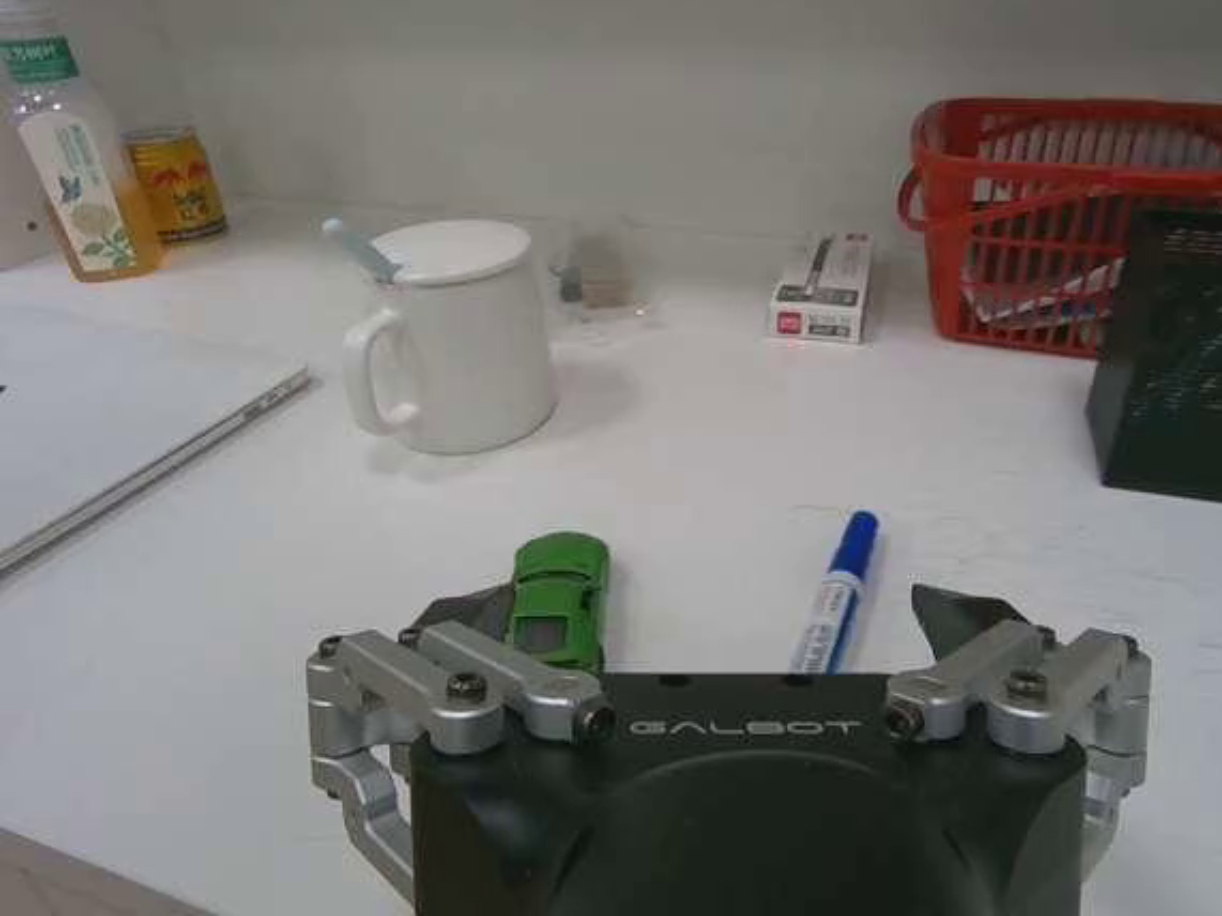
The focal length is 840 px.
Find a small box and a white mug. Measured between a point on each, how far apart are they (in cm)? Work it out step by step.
Small box: pixel (820, 296), depth ≈ 52.3 cm
White mug: pixel (459, 315), depth ≈ 38.9 cm
Offset in the image plane ≈ 19.3 cm
Depth offset = 52.3 - 38.9 = 13.4 cm
Total distance = √(offset in the image plane² + depth offset²) = √(19.3² + 13.4²) = 23.5 cm
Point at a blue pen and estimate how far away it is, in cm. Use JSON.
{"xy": [825, 638], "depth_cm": 29.1}
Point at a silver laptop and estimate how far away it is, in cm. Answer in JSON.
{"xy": [108, 407], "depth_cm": 45.5}
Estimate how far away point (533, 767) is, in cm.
11.6
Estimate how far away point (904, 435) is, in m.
0.43
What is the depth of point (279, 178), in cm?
83.0
